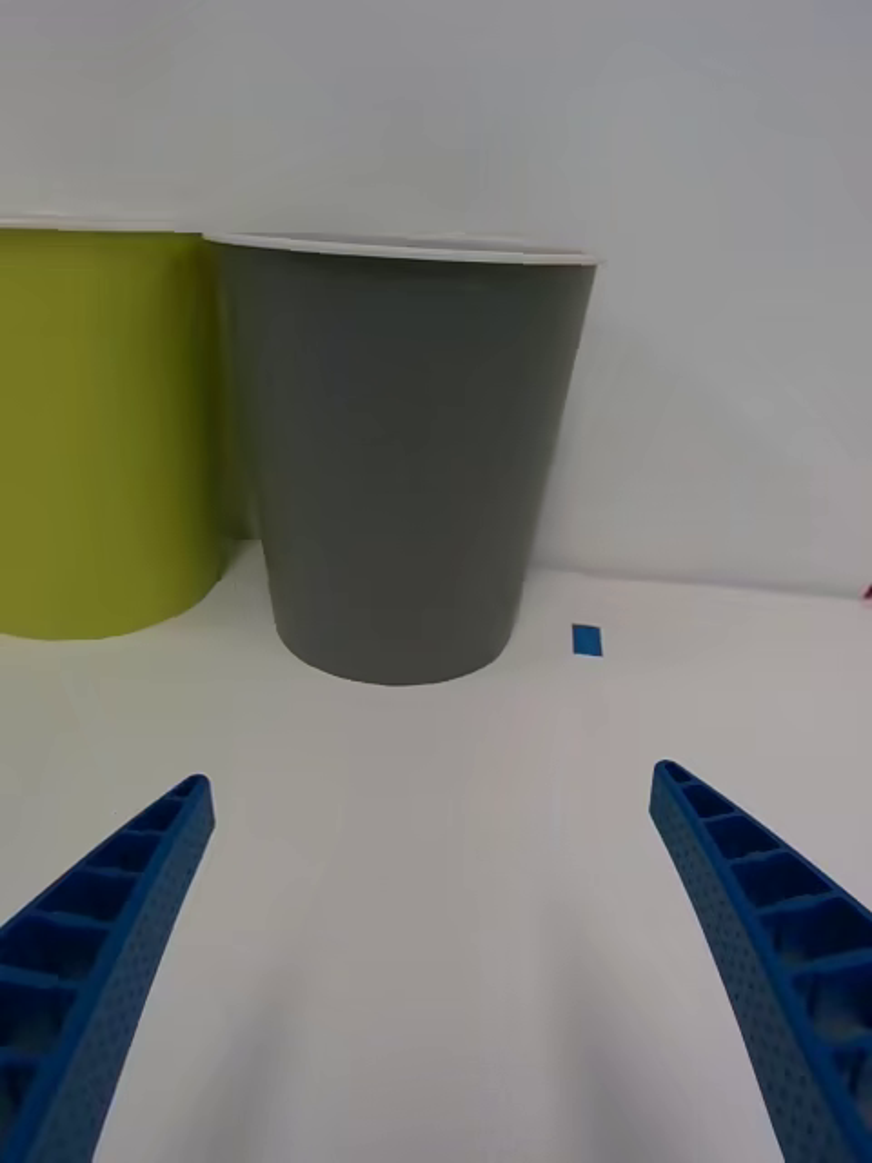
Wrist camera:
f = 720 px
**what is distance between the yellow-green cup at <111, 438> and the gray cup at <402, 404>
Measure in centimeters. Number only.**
16.7

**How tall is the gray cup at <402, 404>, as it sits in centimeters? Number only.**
22.7

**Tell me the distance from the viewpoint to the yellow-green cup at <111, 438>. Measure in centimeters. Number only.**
37.9

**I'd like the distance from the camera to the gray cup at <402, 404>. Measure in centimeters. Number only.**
32.1

